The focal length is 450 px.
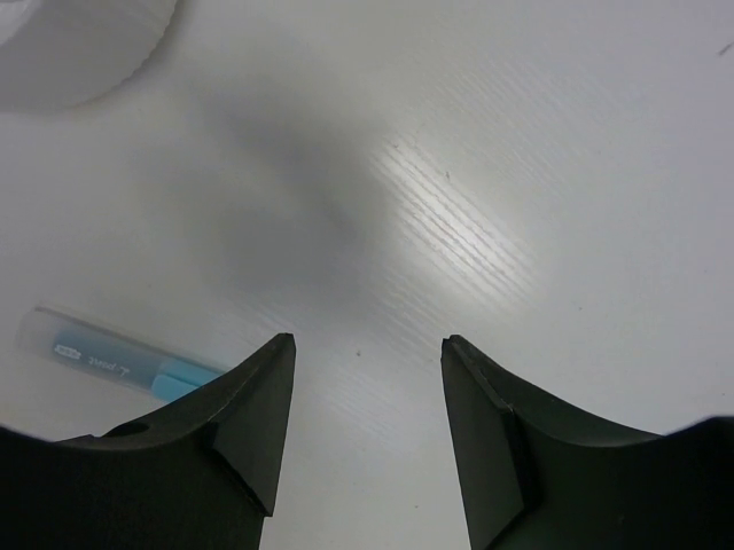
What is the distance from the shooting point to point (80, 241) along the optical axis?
0.228 m

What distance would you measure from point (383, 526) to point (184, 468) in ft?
0.845

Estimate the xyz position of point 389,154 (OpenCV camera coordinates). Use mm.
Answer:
(7, -63, 225)

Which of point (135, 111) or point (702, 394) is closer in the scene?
point (135, 111)

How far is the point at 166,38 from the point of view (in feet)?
0.678

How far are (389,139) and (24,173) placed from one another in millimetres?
179

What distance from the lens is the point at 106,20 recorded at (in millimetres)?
151

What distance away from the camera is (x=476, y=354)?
0.123 metres

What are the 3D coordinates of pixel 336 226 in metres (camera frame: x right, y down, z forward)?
(-0.020, -0.028, 0.233)

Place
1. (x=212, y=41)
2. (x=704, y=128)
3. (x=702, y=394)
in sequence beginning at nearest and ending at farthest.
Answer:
1. (x=212, y=41)
2. (x=704, y=128)
3. (x=702, y=394)

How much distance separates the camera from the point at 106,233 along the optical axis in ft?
0.746

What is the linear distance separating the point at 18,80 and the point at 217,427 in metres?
0.155

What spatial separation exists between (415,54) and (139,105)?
134 millimetres

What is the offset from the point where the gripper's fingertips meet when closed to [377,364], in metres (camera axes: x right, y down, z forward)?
(0.004, 0.026, 0.105)

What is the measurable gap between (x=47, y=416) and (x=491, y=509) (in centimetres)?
26.5

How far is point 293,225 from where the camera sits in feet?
0.760

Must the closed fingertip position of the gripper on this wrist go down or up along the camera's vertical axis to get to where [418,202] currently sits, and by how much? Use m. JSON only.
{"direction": "up", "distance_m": 0.062}

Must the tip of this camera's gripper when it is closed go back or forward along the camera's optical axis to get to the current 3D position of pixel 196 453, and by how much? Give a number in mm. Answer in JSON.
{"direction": "back", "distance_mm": 82}

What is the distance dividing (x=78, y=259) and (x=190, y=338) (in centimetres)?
6.9

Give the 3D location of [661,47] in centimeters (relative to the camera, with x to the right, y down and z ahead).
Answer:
(14.0, -11.5, 21.9)

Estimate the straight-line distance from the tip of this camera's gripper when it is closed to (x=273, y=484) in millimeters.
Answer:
51

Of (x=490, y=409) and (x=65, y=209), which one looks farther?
(x=65, y=209)

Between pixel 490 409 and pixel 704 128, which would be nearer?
pixel 490 409

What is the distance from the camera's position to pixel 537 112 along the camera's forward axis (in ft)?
0.735

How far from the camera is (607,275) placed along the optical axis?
248 millimetres

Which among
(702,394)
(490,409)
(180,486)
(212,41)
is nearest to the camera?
(180,486)

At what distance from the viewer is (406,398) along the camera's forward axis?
260 millimetres
